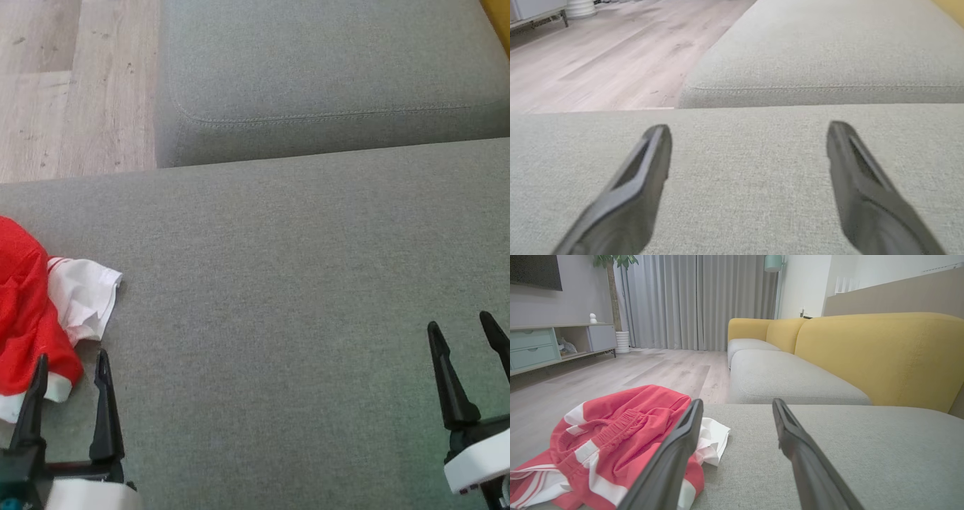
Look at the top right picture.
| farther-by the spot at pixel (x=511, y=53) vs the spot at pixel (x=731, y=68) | 179 centimetres |
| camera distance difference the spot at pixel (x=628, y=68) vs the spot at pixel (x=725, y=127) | 147 centimetres |
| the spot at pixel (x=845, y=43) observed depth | 68 centimetres |
